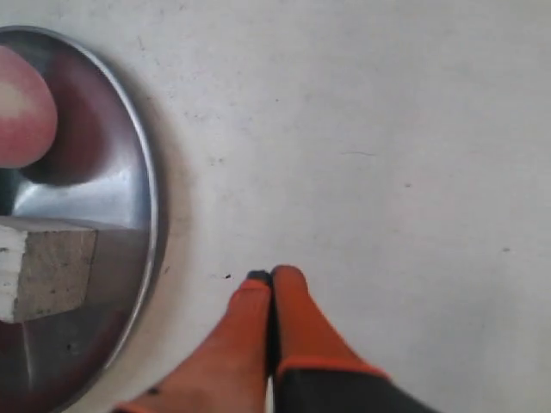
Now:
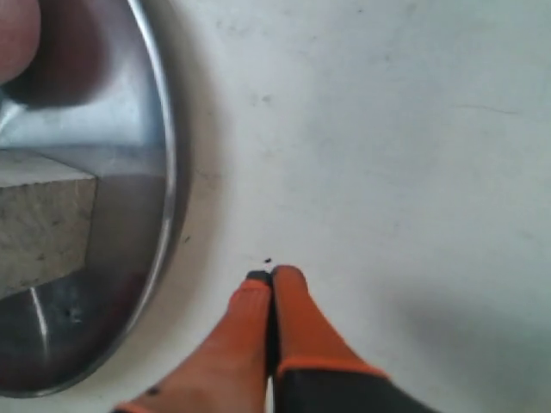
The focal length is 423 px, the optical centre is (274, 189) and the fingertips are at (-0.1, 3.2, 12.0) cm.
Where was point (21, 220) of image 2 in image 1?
[41, 259]
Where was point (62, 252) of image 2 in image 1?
[68, 289]
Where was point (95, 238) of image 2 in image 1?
[93, 280]
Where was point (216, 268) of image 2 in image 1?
[190, 289]
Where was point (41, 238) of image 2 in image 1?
[54, 276]
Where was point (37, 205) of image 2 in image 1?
[53, 248]
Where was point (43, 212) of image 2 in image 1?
[57, 255]
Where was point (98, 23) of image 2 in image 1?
[100, 123]
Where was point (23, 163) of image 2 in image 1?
[40, 222]
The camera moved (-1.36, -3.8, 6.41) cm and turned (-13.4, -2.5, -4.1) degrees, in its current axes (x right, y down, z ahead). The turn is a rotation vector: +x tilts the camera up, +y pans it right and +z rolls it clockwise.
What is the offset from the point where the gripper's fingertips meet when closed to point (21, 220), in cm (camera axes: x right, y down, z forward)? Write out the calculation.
Same point in image 1: (41, 259)
Lens distortion: small
Without the rotation = (41, 259) rotated by (13.4, 2.5, 4.1) degrees = (65, 143)
Parallax in y = 143 - 220 = -77 px
Pixels from centre = 143 - 189 = -46 px
Depth = (focal length · move down - pixels from centre · move ahead) / parallax = (423 · (-3.8) - (-46) · 6.41) / (-77) = (-1607.4 - (-294.86)) / (-77) = -1312.54 / (-77) = 17.0 cm
Right of the camera = (x - centre x) · depth / focal length = (21 - 274) · 17.0 / 423 = -10.2 cm
Down from the camera = (y - centre y) · depth / focal length = (220 - 189) · 17.0 / 423 = 1.2 cm
Offset = (right, down, depth) - fingertips = (-10.2, 1.2, 17.0) - (-0.1, 3.2, 12.0) = (-10.1, -2.0, 5.0) cm
Between the fingers? no
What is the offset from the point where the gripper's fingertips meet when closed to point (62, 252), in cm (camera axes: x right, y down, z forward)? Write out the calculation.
Same point in image 1: (68, 289)
Lens distortion: small
Without the rotation = (68, 289) rotated by (13.4, 2.5, 4.1) degrees = (92, 174)
Parallax in y = 174 - 252 = -78 px
Pixels from centre = 174 - 189 = -15 px
Depth = (focal length · move down - pixels from centre · move ahead) / parallax = (423 · (-3.8) - (-15) · 6.41) / (-78) = (-1607.4 - (-96.15)) / (-78) = -1511.25 / (-78) = 19.4 cm
Right of the camera = (x - centre x) · depth / focal length = (62 - 274) · 19.4 / 423 = -9.7 cm
Down from the camera = (y - centre y) · depth / focal length = (252 - 189) · 19.4 / 423 = 2.9 cm
Offset = (right, down, depth) - fingertips = (-9.7, 2.9, 19.4) - (-0.1, 3.2, 12.0) = (-9.6, -0.3, 7.4) cm
Between the fingers? no
